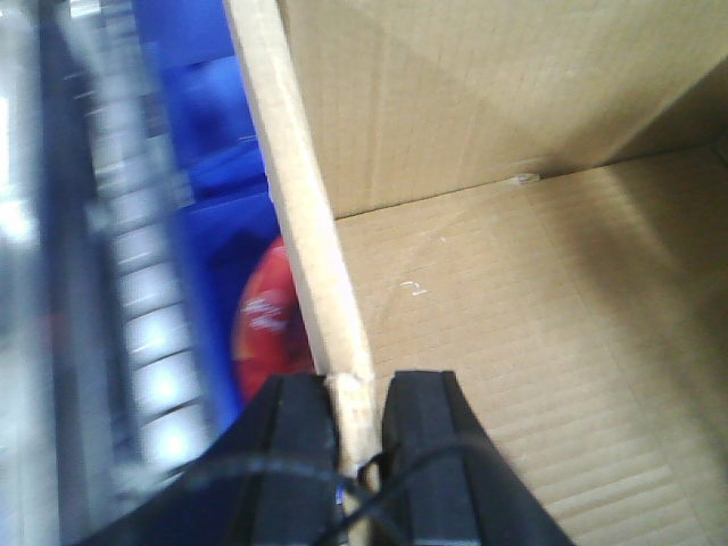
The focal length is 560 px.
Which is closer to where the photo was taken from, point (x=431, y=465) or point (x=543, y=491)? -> Point (x=431, y=465).
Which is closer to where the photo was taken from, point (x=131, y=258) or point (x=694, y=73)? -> Point (x=694, y=73).
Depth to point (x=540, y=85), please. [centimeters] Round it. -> 29cm.
